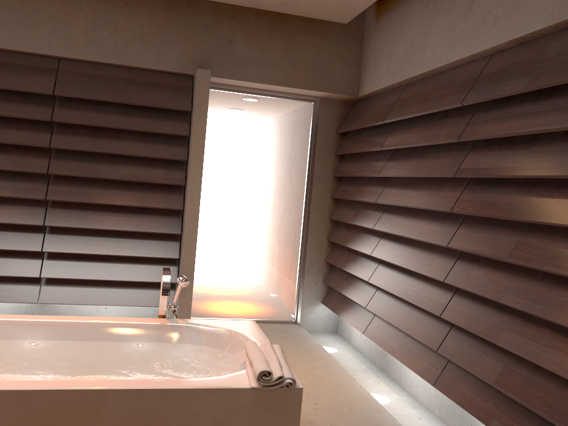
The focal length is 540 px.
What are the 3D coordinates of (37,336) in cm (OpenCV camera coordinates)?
(-110, 55, 243)

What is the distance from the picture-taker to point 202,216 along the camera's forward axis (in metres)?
4.53

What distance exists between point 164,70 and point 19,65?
3.35 feet

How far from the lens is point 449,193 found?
9.76ft

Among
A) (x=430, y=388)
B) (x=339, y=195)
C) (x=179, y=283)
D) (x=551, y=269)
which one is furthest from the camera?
(x=339, y=195)

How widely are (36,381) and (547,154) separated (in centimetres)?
212

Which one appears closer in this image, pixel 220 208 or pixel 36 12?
pixel 36 12

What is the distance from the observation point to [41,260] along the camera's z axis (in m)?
3.97

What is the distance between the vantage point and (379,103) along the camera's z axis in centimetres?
413

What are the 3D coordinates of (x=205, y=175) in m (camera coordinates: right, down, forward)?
(-0.66, -0.31, 4.52)

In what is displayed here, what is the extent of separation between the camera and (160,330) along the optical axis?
8.40ft

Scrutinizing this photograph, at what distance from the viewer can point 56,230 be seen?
400 centimetres

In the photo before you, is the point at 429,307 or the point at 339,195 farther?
the point at 339,195

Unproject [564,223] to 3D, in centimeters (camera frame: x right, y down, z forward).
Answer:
(108, 4, 207)

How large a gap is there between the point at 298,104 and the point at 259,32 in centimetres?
72

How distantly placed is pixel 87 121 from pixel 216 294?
174 centimetres

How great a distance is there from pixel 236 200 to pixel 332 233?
0.89 meters

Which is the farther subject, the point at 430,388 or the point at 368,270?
the point at 368,270

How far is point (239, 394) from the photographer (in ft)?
6.06

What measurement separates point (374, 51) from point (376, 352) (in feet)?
7.59

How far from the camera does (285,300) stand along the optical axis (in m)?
4.76

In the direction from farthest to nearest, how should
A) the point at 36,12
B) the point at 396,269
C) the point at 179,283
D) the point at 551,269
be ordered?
the point at 36,12 > the point at 396,269 > the point at 179,283 > the point at 551,269

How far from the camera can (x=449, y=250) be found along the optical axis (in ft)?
9.84
